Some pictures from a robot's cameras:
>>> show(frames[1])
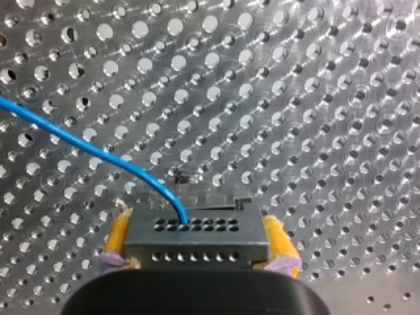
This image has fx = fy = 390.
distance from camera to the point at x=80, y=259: 28.3 centimetres.
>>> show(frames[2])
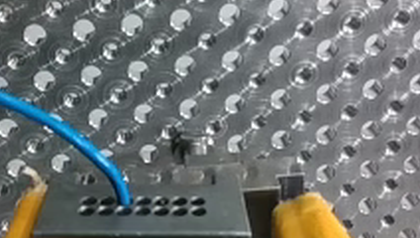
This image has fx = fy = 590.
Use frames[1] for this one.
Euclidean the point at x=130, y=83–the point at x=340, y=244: 19.1 centimetres.
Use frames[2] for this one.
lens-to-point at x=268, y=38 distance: 25.1 centimetres.
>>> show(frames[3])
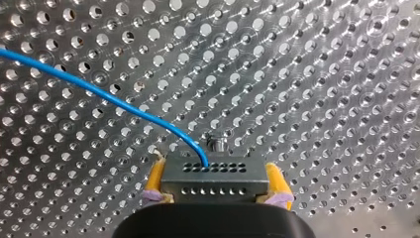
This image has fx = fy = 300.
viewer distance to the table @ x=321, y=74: 24.3 centimetres.
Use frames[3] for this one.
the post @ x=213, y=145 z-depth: 26.7 centimetres.
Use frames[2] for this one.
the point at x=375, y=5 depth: 24.9 centimetres.
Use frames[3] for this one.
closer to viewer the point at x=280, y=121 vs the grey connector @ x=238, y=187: The grey connector @ x=238, y=187.
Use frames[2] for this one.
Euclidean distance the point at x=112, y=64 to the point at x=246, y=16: 5.9 centimetres.
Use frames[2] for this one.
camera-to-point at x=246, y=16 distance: 24.6 centimetres.
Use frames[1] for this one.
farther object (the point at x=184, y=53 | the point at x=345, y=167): The point at x=345, y=167.
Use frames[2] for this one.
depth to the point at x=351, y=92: 26.5 centimetres.
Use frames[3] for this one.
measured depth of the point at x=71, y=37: 23.0 centimetres.
